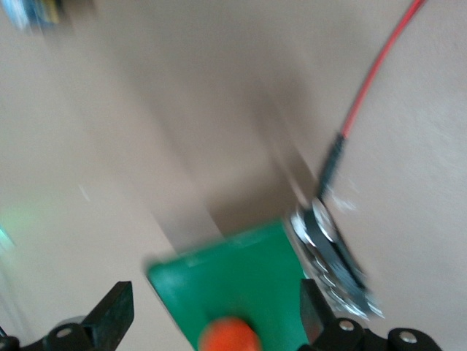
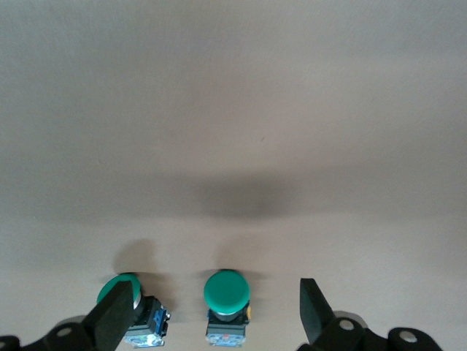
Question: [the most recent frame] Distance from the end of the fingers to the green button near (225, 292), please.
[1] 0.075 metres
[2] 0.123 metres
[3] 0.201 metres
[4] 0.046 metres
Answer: [1]

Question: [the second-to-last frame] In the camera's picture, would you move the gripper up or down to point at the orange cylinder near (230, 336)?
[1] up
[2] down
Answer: [2]

